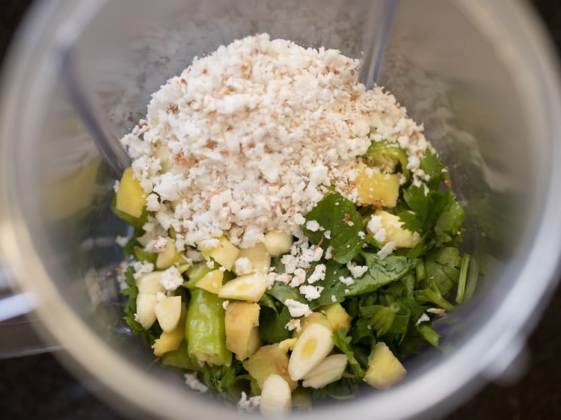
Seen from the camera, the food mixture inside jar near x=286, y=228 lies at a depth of 21.9 centimetres.
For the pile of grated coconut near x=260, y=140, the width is 6.9 centimetres.
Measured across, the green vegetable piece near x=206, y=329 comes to 1.0 centimetres.
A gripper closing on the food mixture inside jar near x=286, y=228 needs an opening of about 8.9 centimetres.
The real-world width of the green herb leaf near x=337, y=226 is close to 1.8 centimetres.
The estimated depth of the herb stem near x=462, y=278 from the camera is 22.0 centimetres.
